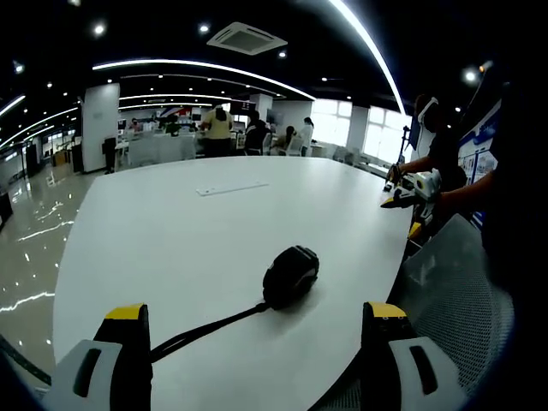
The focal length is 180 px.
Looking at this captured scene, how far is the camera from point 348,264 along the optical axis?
34.5 centimetres

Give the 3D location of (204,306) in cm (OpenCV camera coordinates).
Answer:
(-8.7, 13.1, 23.0)

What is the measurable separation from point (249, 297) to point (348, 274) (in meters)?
0.198

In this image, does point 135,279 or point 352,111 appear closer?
point 135,279

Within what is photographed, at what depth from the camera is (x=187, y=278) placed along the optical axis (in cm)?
27.0

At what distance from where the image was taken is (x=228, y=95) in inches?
237.50

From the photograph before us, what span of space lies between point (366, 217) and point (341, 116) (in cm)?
632.1

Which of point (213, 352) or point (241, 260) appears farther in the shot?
point (241, 260)

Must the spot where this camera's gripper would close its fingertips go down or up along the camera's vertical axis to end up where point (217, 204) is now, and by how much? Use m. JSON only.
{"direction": "up", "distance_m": 0.095}

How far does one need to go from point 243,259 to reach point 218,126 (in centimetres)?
302.3

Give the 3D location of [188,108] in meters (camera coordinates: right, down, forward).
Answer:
(-2.792, -4.008, 5.419)

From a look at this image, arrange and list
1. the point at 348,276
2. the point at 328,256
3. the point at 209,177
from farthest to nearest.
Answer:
the point at 209,177 → the point at 328,256 → the point at 348,276

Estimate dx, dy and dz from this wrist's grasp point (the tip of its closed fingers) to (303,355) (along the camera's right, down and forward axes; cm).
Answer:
(4.7, 11.9, 6.3)

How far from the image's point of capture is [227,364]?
16.1 centimetres

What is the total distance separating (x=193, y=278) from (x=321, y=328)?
8.46 inches

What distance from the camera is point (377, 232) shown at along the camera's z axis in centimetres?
47.9

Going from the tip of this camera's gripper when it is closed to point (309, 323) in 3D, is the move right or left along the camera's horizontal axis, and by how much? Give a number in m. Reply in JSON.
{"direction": "right", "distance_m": 0.062}

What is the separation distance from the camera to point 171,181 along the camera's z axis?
661 millimetres

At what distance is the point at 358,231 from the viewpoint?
470 mm

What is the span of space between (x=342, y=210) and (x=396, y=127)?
19.108ft

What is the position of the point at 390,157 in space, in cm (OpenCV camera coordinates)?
(397.5, -184.9, 447.0)

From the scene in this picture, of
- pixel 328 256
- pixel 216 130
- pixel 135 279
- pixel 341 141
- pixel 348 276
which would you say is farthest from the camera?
pixel 341 141

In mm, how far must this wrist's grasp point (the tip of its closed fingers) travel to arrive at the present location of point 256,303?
152

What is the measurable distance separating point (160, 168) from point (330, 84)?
562.8cm

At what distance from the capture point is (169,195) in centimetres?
54.1

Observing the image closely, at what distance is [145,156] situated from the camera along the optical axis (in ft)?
3.167
